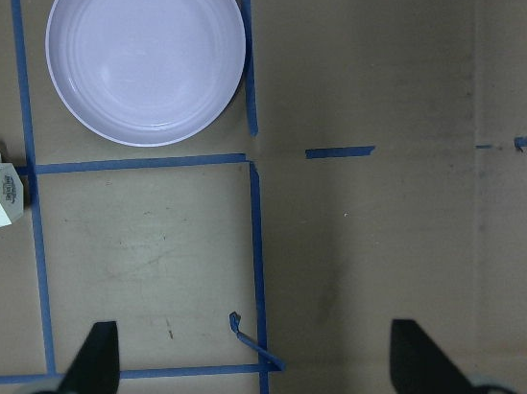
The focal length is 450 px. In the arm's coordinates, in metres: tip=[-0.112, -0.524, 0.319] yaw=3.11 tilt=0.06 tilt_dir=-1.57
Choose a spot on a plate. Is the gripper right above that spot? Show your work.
Plate: pixel (146, 36)
Spot straight below the gripper: (237, 203)
Gap right in the image ≈ -0.090 m
Gap up in the image ≈ 0.174 m
Image right, in the arm's axes = (cos(yaw), sin(yaw)) = (cos(3.11), sin(3.11)) = (-1.000, 0.032)
Image up, in the arm's axes = (-sin(yaw), cos(yaw)) = (-0.032, -1.000)
Move = gap right * image right + gap up * image up = -0.090 * (-1.000, 0.032) + 0.174 * (-0.032, -1.000) = (0.084, -0.177) m
Goal = tip + move = (-0.112, -0.524) + (0.084, -0.177) = (-0.028, -0.701) m
Length of the move = sqrt(0.084^2 + (-0.177)^2) = 0.196 m
Lined up (within 0.02 m)? 0.196 >= 0.02, so no
